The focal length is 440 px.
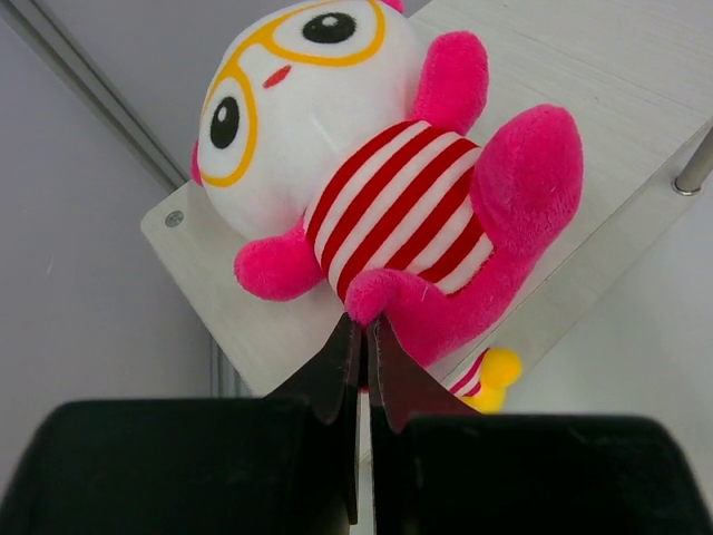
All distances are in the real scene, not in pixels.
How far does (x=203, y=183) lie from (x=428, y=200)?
0.101 metres

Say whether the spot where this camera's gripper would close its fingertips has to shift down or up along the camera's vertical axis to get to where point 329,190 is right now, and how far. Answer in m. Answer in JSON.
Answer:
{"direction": "up", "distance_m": 0.048}

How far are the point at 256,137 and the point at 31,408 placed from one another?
13.19 inches

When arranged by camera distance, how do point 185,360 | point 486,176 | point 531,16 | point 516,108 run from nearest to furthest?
point 486,176 → point 516,108 → point 531,16 → point 185,360

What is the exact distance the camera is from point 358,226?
0.154 m

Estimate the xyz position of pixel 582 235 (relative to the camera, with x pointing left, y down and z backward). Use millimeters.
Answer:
(-106, -16, -208)

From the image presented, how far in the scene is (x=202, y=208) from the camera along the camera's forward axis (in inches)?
10.45

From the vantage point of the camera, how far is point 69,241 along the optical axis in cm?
43.3

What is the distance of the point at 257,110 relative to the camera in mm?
168

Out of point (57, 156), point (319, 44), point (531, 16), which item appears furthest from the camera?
point (57, 156)

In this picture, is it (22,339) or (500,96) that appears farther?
(22,339)

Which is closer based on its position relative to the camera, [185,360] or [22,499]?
[22,499]

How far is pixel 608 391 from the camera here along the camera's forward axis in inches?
19.05

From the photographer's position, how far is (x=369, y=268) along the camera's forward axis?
153 mm

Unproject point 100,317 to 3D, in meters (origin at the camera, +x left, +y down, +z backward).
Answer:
(0.274, 0.051, -0.452)

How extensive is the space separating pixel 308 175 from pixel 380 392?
0.105 meters

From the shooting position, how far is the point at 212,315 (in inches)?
8.91

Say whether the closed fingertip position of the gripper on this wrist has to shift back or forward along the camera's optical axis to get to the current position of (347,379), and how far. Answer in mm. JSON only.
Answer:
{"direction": "back", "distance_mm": 61}

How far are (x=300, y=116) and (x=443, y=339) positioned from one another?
98mm

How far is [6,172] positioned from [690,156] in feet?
2.355

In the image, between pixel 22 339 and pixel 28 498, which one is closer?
pixel 28 498

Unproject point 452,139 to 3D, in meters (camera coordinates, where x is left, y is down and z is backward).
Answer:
(-0.033, -0.047, -0.160)

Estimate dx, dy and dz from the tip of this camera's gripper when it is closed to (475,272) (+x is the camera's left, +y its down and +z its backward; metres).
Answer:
(-0.039, -0.018, -0.004)

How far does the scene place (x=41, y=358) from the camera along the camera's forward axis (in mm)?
370

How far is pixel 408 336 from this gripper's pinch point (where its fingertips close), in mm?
15

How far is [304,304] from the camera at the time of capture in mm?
218

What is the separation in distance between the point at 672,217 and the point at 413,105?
47.5 cm
